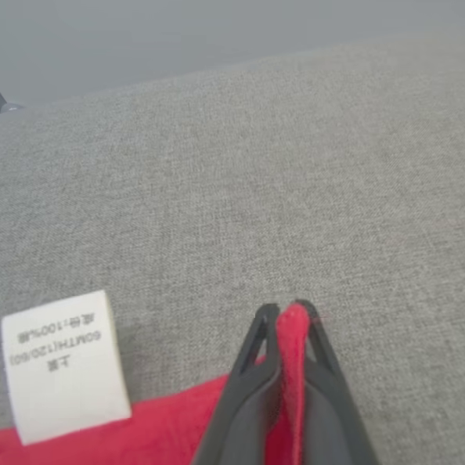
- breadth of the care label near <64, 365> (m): 0.025
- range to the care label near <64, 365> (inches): 3.5
